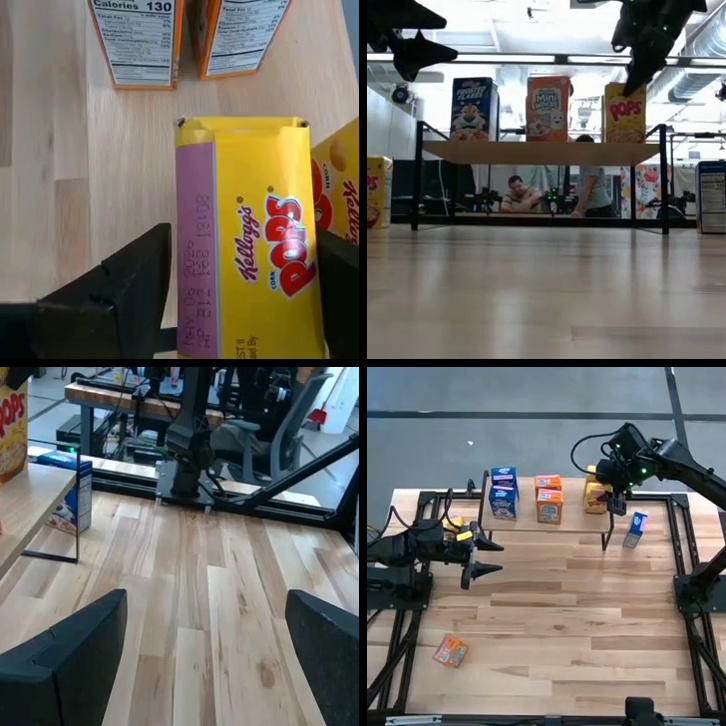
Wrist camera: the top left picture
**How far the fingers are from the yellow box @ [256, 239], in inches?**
1.0

